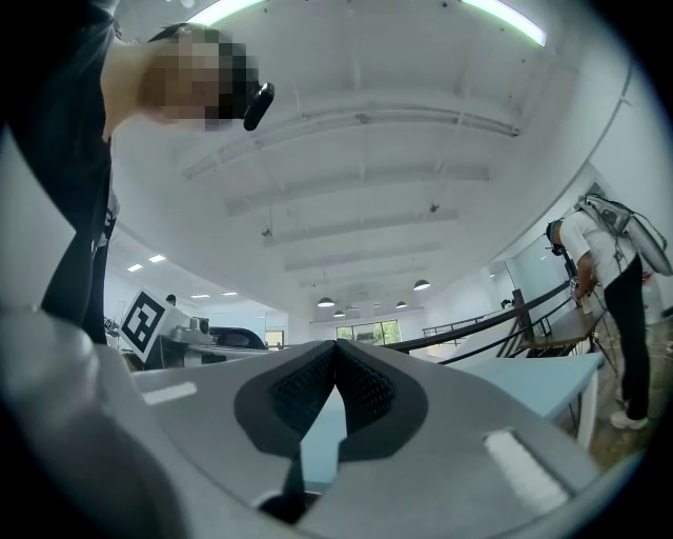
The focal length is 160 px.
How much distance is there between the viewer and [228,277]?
3362 millimetres

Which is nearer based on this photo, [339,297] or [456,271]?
[456,271]

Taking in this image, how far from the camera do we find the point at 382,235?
445.4 cm

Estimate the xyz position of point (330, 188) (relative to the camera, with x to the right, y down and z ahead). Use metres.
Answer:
(-0.127, -1.424, 2.836)

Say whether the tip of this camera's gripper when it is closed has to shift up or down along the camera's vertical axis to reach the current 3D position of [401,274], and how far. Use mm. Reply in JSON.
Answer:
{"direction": "down", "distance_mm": 325}

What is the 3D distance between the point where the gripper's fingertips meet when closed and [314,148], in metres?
2.783

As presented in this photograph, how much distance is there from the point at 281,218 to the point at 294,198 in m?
0.774

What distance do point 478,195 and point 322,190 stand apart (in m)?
3.717

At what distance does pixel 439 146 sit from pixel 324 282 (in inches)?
224.62

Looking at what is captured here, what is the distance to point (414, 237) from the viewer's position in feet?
15.134

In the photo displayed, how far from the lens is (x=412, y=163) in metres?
2.477

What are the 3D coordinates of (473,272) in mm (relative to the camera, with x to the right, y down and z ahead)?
(3877, 208, 3749)

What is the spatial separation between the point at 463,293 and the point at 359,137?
5.102m

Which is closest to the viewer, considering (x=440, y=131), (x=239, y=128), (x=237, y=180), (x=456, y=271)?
(x=239, y=128)

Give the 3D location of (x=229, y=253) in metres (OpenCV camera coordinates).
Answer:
(-2.485, -0.269, 3.286)

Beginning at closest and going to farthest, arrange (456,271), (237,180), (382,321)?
(237,180) → (456,271) → (382,321)

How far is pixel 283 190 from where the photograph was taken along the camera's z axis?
2.783m

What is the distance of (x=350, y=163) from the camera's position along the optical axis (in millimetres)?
2469

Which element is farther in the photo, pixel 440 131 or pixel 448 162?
pixel 448 162

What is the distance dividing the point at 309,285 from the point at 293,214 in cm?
362.2

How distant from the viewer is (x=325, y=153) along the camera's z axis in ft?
7.357

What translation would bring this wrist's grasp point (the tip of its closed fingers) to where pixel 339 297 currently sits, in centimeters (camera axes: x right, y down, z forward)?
(8.2, 141.9, 703.4)

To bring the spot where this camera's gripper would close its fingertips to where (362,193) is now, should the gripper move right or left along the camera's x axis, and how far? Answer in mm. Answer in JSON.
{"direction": "right", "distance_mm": 515}

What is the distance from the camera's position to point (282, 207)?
321.4cm

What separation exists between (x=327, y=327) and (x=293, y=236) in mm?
4716

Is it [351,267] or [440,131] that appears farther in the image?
[351,267]

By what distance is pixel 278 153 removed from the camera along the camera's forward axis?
2.108m
